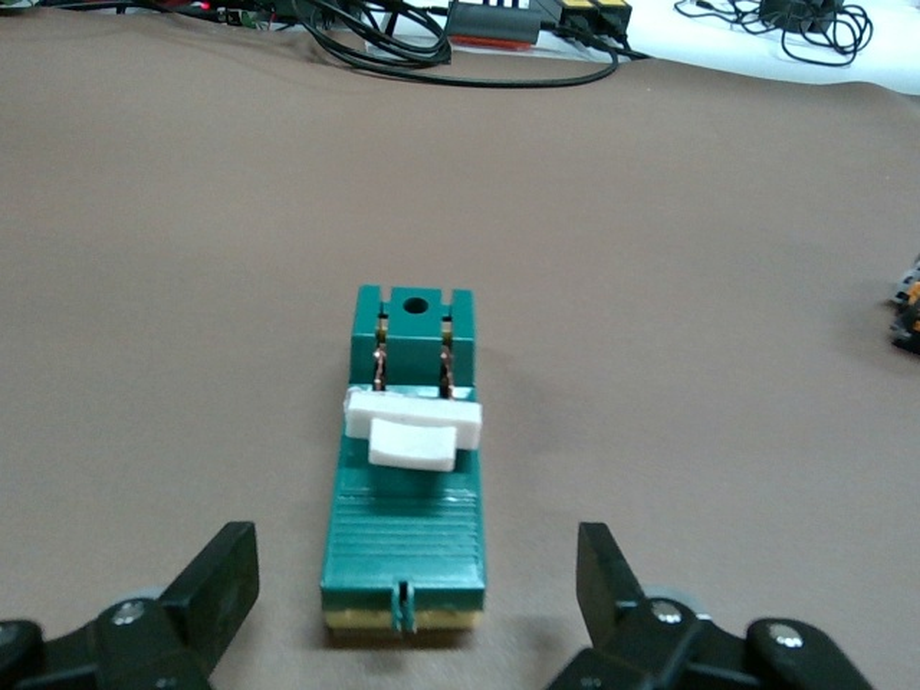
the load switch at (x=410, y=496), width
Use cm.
~4 cm
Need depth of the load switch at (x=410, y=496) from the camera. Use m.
~0.16 m
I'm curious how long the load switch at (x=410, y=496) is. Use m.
~0.11 m
